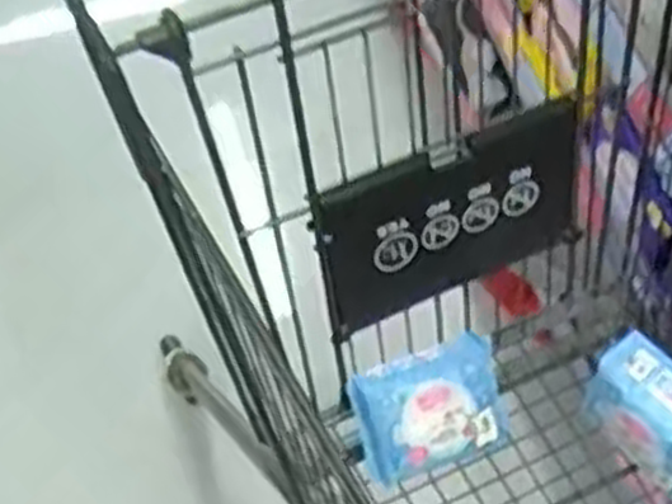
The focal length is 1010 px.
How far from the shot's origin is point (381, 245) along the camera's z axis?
0.800 metres

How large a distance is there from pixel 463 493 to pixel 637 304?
266 millimetres

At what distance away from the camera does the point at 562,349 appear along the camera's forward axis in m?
1.024

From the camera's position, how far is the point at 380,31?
0.687m

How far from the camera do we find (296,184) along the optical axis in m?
0.731

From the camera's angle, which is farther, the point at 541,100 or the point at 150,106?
the point at 541,100

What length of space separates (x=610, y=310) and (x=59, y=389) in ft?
2.501

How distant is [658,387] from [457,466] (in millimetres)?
192

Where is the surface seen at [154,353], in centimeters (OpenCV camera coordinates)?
(-24.4, 13.6, 136.0)

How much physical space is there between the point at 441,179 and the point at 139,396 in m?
0.726

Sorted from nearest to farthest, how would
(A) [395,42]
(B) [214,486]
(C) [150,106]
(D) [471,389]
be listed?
1. (C) [150,106]
2. (A) [395,42]
3. (D) [471,389]
4. (B) [214,486]

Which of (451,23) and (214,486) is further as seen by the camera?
(214,486)

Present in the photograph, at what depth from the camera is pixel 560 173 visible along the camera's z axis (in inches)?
33.29

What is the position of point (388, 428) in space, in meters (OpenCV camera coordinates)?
(0.044, 0.149, 0.858)

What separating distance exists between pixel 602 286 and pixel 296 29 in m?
0.494

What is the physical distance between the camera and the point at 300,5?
25.19 inches

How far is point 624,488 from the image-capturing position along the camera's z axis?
917 mm

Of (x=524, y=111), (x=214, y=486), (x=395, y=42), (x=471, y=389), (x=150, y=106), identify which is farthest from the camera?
(x=214, y=486)

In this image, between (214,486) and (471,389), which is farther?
(214,486)

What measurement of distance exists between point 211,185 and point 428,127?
0.565ft

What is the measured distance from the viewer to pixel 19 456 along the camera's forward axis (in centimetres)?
136.2

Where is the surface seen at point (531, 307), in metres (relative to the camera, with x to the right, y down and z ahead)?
(0.189, 0.054, 0.979)

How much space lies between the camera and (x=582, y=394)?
94.9cm
